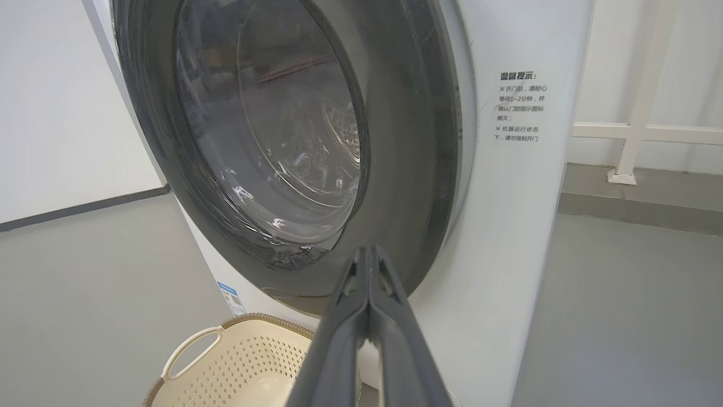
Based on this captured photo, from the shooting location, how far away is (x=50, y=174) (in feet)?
4.114

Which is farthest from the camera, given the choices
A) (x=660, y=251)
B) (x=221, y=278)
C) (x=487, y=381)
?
(x=660, y=251)

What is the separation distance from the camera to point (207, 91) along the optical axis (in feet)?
1.307

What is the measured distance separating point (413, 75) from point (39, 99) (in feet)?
5.507

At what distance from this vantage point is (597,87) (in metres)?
0.812

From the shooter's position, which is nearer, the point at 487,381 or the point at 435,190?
the point at 435,190

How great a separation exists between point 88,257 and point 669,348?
1.545 m

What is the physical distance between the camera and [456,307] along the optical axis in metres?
0.318

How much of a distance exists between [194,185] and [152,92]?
0.437 ft

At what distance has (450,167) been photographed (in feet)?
0.647

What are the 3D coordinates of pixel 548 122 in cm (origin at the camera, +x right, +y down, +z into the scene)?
(12.3, -5.3, 20.1)

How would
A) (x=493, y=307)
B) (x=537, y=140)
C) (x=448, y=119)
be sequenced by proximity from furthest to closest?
(x=493, y=307) > (x=537, y=140) > (x=448, y=119)

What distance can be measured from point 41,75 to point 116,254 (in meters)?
0.818

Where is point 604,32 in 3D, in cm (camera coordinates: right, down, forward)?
(61.1, -43.1, 75.3)

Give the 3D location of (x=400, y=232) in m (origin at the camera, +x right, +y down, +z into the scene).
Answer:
(0.031, 0.023, 0.242)

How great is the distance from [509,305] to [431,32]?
0.241 m

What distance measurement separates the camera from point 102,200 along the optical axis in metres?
1.365

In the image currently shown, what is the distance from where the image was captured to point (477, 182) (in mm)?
245

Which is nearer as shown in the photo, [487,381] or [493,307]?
[493,307]

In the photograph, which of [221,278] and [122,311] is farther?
[122,311]

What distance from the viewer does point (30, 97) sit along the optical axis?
44.85 inches

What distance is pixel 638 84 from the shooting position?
75.7 cm

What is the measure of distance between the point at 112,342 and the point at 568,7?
37.36 inches
